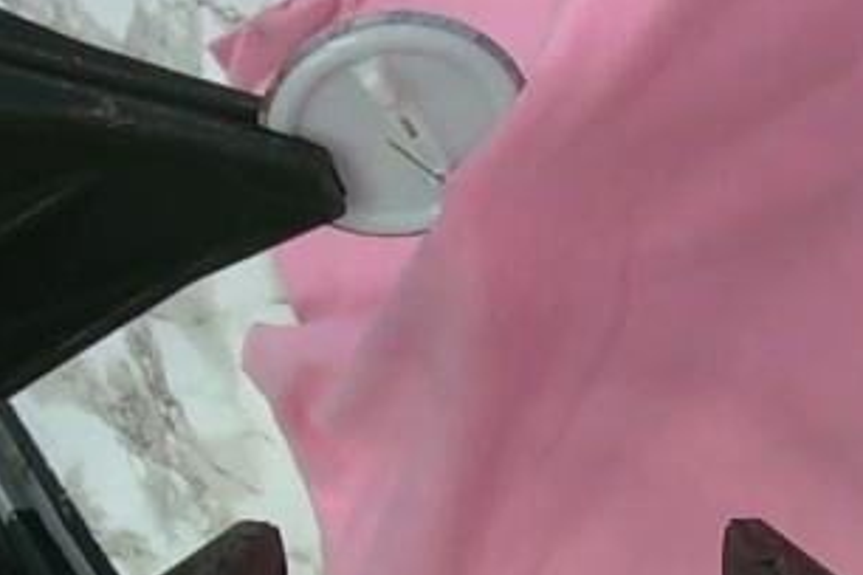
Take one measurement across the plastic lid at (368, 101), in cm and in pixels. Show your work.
Actual span ≈ 3.1 cm
Edge pixels: (297, 54), (459, 162)
Apparent span = √((459 - 297)² + (162 - 54)²) = 195 px
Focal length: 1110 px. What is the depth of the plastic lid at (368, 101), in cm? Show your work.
Depth = focal length × actual span / apparent span = 1110 × 3.1 / 195 = 17.6 cm
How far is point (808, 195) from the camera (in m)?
0.23
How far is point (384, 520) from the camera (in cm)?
30.0
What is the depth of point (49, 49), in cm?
16.0
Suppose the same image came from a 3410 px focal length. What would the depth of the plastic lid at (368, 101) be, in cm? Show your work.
Depth = focal length × actual span / apparent span = 3410 × 3.1 / 195 = 54.2 cm
